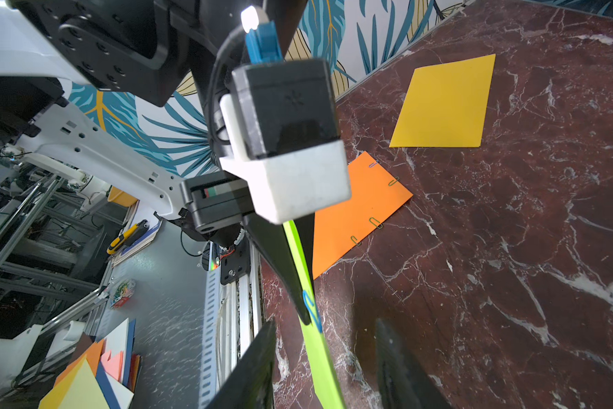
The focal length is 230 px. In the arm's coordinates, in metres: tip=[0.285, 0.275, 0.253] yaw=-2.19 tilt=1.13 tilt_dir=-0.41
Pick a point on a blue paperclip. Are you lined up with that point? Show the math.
Blue paperclip: pixel (312, 310)
Where the gripper would land, going straight down: (410, 363)
Error right in the image ≈ -0.027 m
Error up in the image ≈ 0.017 m
Image right, in the arm's axes = (cos(yaw), sin(yaw)) = (cos(-2.19), sin(-2.19)) = (-0.580, -0.814)
Image up, in the arm's axes = (-sin(yaw), cos(yaw)) = (0.814, -0.580)
Move = error right × image right + error up × image up = -0.027 × (-0.580, -0.814) + 0.017 × (0.814, -0.580) = (0.029, 0.012) m
New position = tip + move = (0.285, 0.275) + (0.029, 0.012) = (0.314, 0.287) m
Distance to move = √(0.029² + 0.012²) = 0.031 m
Lined up (within 0.02 m)? 0.031 ≥ 0.02, so no
